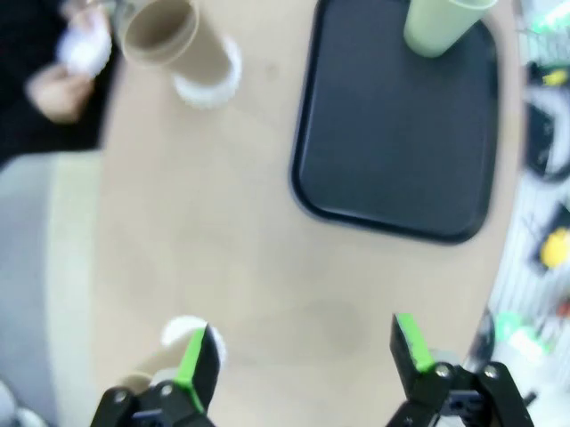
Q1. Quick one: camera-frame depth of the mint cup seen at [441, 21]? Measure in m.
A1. 0.269 metres.

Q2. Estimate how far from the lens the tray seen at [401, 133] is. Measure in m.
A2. 0.383 metres.

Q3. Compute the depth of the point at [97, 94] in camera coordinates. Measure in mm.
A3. 486 millimetres.

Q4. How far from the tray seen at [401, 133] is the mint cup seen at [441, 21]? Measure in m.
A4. 0.152 metres.

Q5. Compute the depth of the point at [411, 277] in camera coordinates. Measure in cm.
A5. 39.6 centimetres.

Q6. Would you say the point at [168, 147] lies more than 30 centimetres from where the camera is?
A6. Yep.

